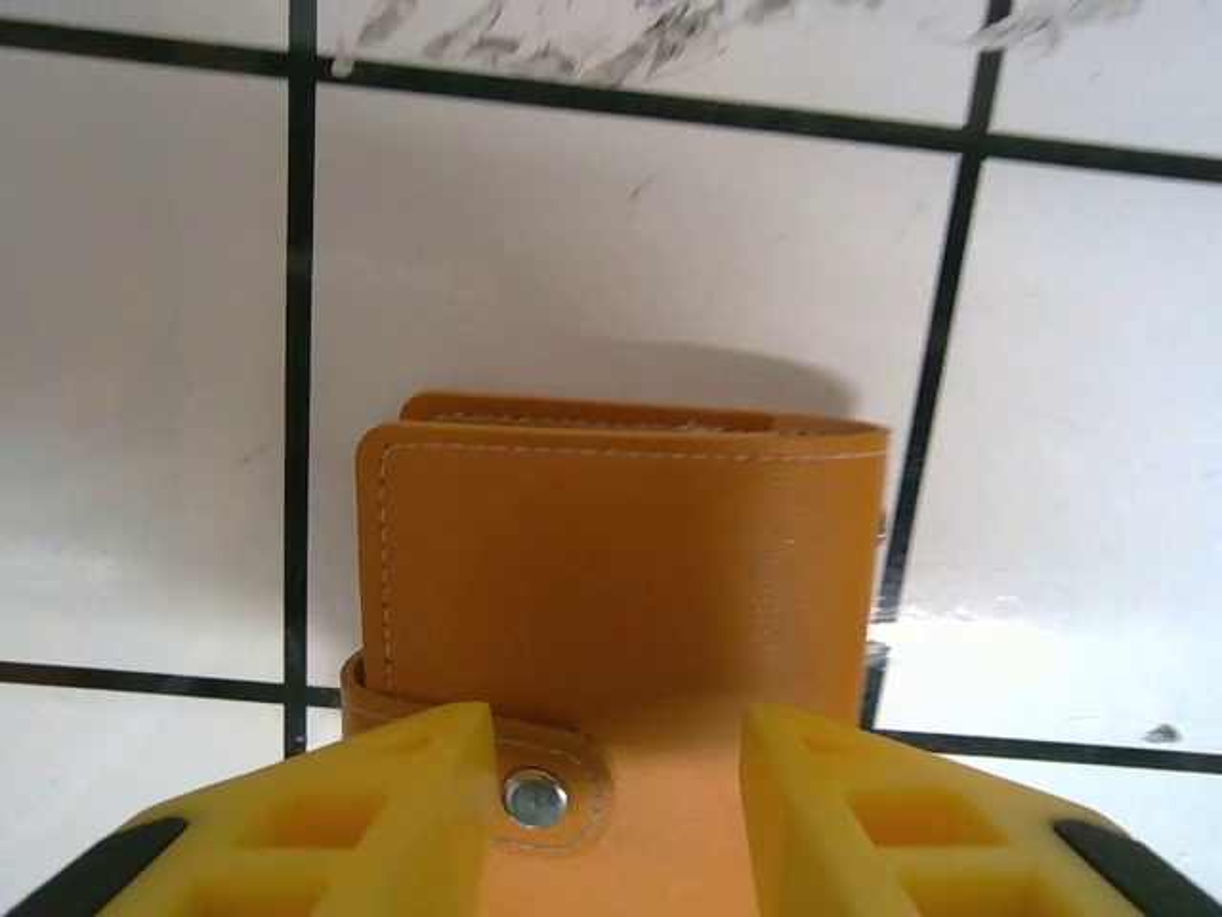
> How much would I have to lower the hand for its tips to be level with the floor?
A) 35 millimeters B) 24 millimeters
A) 35 millimeters
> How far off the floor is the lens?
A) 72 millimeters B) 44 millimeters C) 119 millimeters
C) 119 millimeters
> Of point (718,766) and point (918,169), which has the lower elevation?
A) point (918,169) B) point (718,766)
A) point (918,169)
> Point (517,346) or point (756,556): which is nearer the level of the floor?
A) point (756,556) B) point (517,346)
B) point (517,346)
